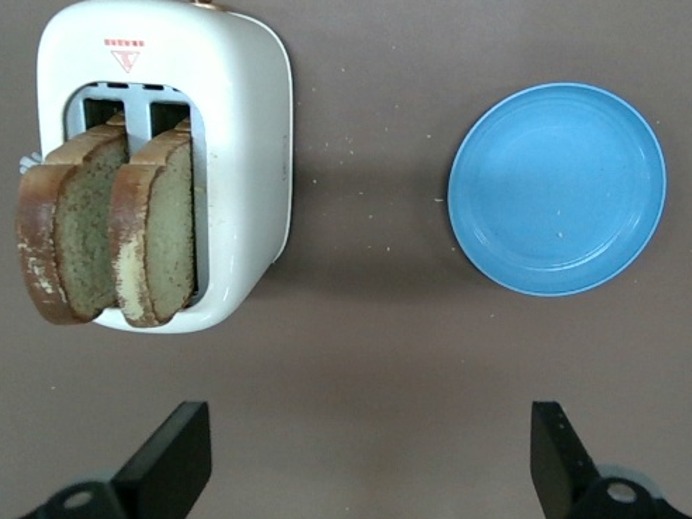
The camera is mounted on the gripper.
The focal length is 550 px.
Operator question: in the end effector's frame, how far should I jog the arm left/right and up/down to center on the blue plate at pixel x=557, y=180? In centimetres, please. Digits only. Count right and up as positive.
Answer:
15.0, 5.6
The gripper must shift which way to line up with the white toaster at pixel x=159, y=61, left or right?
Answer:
left
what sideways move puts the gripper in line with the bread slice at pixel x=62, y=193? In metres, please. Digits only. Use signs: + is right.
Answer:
-0.171
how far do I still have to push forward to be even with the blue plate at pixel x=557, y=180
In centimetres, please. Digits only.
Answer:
35.3
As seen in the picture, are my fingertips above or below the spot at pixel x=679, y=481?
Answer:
above
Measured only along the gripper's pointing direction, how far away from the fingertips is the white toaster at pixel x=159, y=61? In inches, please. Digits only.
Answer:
6.9
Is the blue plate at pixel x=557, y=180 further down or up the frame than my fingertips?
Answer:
up
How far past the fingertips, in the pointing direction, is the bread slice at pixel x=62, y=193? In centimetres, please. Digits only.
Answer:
12.5
